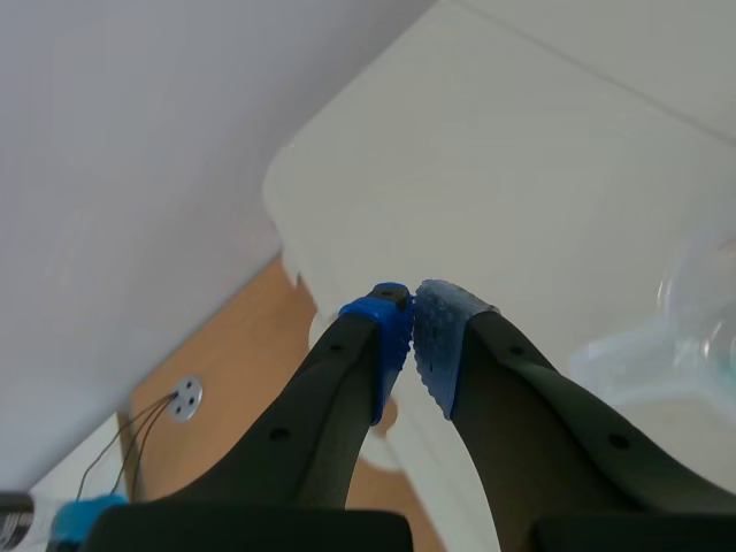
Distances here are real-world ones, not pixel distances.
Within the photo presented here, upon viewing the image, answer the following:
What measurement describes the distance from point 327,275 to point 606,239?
20.7 cm

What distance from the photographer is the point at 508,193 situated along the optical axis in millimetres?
322

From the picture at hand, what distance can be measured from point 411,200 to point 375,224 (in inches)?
1.37

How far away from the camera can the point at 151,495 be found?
68.1 cm

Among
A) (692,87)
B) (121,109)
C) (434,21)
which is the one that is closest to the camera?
(692,87)

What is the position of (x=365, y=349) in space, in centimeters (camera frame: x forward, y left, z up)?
(9.1, 0.1, -1.3)

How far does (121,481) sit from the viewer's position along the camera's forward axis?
70.9cm

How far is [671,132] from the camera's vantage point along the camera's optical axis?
282mm

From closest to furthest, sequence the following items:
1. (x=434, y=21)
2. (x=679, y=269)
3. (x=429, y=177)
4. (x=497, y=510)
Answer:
1. (x=497, y=510)
2. (x=679, y=269)
3. (x=429, y=177)
4. (x=434, y=21)

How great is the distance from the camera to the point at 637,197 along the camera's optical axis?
10.85 inches

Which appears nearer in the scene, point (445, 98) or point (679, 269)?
point (679, 269)

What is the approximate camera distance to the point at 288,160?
18.48 inches

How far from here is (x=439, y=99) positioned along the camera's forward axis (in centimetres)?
39.6

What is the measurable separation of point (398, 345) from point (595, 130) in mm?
274

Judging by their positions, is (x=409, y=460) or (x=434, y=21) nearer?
(x=409, y=460)

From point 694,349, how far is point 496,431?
0.20m

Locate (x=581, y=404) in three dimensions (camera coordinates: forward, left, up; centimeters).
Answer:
(7.0, -3.2, -1.8)

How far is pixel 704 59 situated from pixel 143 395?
33.75 inches

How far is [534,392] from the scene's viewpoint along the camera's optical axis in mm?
73

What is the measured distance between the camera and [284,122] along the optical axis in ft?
2.02

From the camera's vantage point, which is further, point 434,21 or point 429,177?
point 434,21

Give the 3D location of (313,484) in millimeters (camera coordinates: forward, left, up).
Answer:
(62, 8, -28)

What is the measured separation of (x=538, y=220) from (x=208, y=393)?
58.5 centimetres
